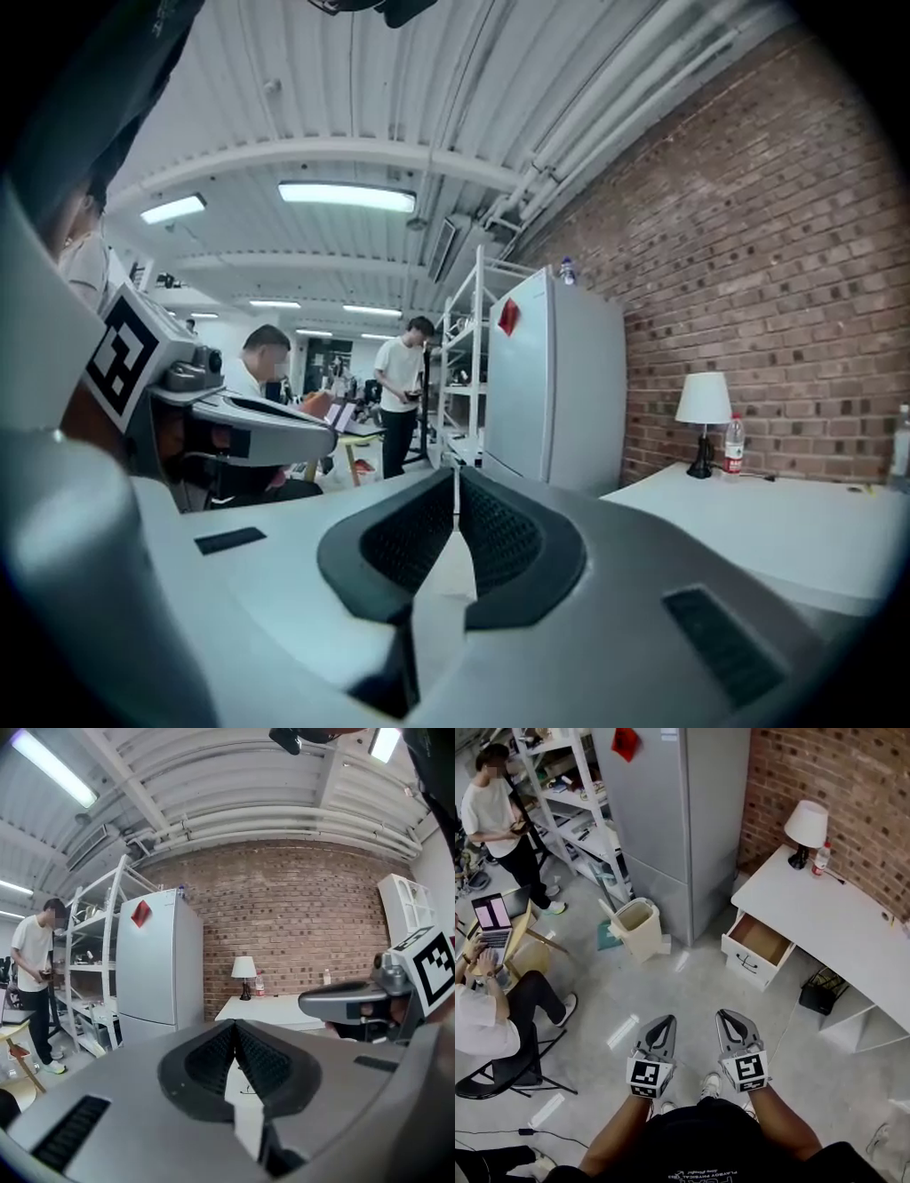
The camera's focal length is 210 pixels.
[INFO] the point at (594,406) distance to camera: 2.7 ft
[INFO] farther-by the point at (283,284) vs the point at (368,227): 3.9 ft
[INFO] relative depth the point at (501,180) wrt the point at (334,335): -9.2 ft
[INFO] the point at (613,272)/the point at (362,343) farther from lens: The point at (362,343)
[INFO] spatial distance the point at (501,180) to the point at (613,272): 3.9 ft
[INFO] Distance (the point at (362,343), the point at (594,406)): 13.6 ft
